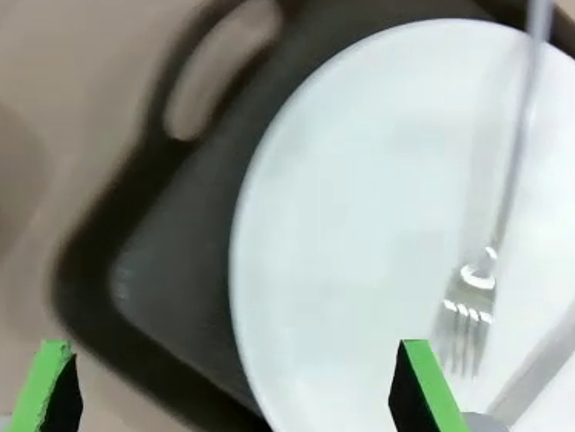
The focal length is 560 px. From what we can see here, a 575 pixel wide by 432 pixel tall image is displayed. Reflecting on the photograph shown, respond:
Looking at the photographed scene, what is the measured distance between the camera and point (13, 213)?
0.844 feet

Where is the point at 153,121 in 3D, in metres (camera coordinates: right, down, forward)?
(-0.060, -0.043, 0.244)

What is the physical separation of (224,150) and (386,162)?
80mm

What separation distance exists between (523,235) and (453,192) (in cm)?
4.6

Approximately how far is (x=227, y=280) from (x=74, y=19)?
15.9cm

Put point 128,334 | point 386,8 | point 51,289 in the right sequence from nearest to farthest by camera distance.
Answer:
1. point 51,289
2. point 128,334
3. point 386,8

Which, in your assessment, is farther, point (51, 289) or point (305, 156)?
point (305, 156)

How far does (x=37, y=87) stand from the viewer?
10.40 inches

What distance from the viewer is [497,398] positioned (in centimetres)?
26.8

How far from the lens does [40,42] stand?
0.873 feet

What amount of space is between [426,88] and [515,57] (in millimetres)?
57

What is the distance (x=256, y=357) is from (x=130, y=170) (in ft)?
0.334

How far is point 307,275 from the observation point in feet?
0.851

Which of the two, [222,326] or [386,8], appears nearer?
[222,326]

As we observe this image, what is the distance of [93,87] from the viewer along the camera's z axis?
269 mm

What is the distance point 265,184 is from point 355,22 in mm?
110

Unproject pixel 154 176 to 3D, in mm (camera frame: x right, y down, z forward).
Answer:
(-62, -18, 257)

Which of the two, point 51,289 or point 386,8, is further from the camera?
point 386,8

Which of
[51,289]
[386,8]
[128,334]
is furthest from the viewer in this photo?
[386,8]

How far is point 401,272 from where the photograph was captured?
0.269 metres

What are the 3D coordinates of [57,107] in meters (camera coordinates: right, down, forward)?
(-0.116, -0.056, 0.265)

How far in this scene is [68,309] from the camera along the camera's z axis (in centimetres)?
23.5

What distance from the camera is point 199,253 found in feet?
0.876
